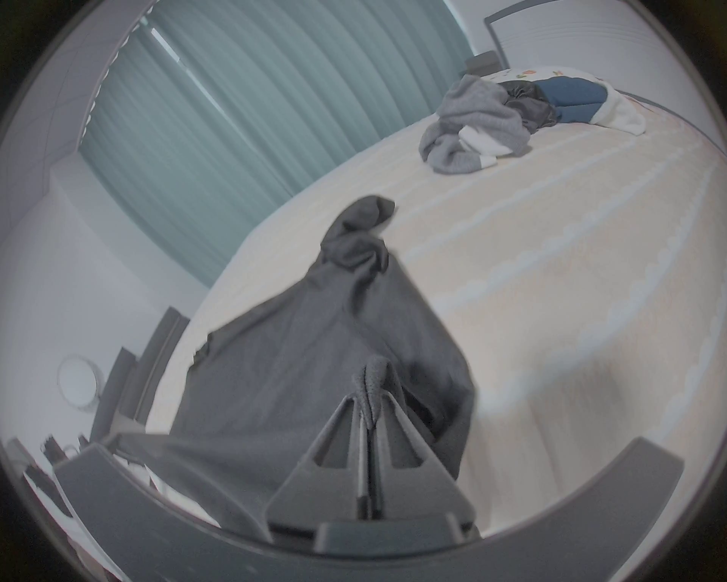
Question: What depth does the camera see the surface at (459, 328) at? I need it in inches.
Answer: Approximately 5.1 in

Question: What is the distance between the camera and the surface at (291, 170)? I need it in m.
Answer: Approximately 1.266 m

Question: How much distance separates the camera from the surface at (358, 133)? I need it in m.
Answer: Approximately 1.111 m

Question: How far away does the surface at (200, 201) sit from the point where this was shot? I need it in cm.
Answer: Approximately 132.3 cm

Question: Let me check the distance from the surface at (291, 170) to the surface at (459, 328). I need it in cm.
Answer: Approximately 158.5 cm

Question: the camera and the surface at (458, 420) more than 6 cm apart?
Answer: Yes

